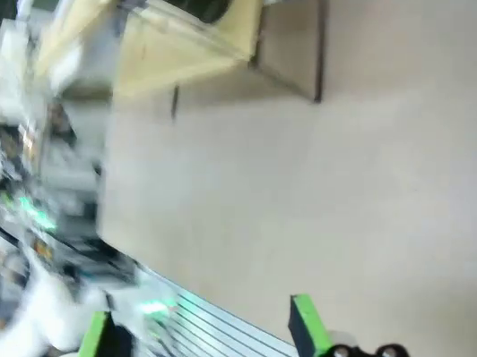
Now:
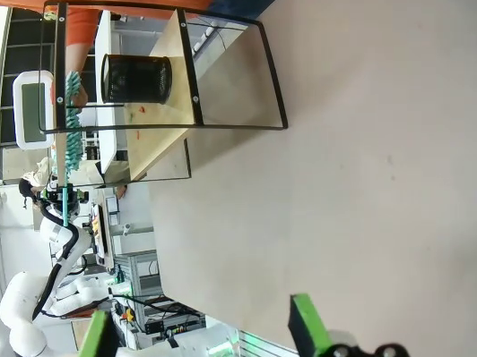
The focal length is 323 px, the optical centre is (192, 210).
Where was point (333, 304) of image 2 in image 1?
[325, 289]
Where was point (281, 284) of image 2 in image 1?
[265, 256]
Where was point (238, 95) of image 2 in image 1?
[265, 53]
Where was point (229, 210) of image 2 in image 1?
[218, 167]
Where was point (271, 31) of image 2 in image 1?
[328, 6]
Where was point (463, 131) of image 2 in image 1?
out of view
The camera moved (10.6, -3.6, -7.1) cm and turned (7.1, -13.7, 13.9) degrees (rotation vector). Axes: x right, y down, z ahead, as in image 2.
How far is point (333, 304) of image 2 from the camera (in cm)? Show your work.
Same point in image 1: (325, 289)
Lens distortion: too large to triangulate
Estimated depth: about 42.6 cm
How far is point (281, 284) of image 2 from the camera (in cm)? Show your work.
Same point in image 1: (265, 256)
Lens distortion: small
Without the rotation = (265, 256) rotated by (-7.1, 13.7, -13.9) degrees = (370, 272)
Shift in x = 370 - 281 = 89 px
Pixels from centre = 370 - 192 = 178 px
Depth = (focal length * move right - pixels from centre * move ahead) / shift = (323 * 10.6 - 178 * (-7.1)) / 89 = (3423.8 - (-1263.8)) / 89 = 4687.6 / 89 = 52.7 cm
